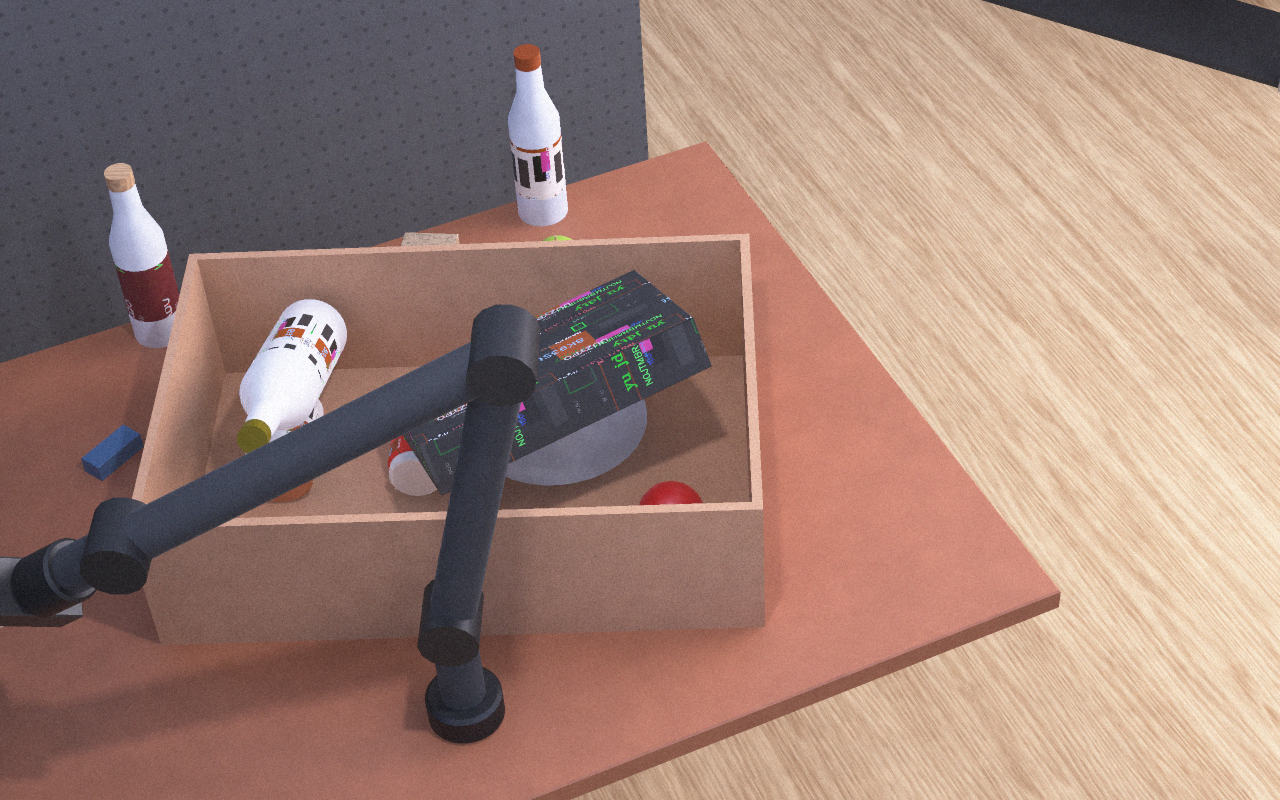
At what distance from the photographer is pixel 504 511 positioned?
2048 mm

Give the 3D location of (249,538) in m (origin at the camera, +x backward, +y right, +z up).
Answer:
(-2.064, -0.369, -0.131)

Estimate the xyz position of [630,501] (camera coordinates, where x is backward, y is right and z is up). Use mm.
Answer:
(-2279, -10, -106)

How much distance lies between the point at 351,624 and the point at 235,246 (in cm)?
80.7

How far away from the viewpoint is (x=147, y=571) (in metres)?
1.834

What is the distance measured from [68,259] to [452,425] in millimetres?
824

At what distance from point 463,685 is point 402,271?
522mm

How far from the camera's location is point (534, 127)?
2516mm

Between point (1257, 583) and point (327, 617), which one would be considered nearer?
point (327, 617)

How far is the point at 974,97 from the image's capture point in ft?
12.812

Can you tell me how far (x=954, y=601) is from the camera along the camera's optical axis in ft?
7.098

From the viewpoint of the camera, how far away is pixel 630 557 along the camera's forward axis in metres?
2.081

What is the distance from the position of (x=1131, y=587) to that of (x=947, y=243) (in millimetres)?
781

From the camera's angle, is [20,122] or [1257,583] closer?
[20,122]

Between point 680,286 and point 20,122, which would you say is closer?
point 680,286

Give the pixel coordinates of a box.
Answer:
(112,452)

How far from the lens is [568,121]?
2897 mm

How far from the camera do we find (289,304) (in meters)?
2.380
